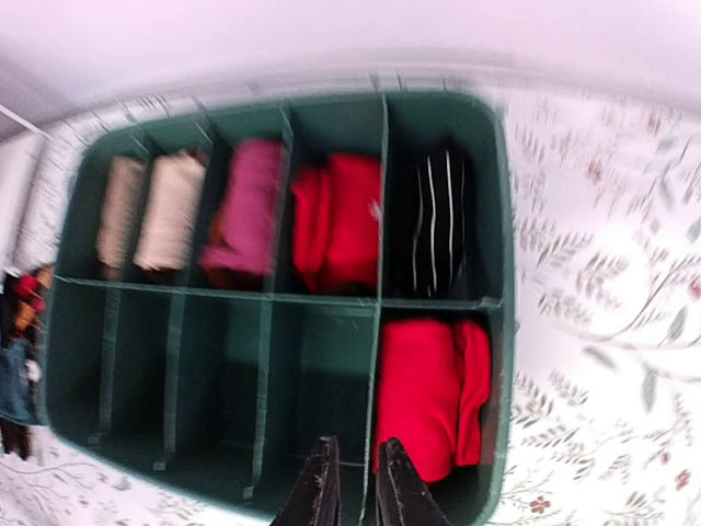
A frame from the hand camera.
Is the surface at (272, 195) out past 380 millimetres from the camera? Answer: No.
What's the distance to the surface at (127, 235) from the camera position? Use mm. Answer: Around 233 millimetres.
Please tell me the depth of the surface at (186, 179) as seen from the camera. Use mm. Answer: Around 243 millimetres.
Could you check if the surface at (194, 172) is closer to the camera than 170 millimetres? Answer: No.
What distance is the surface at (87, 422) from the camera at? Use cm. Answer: Around 21.4 centimetres.
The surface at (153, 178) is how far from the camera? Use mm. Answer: Around 248 millimetres.
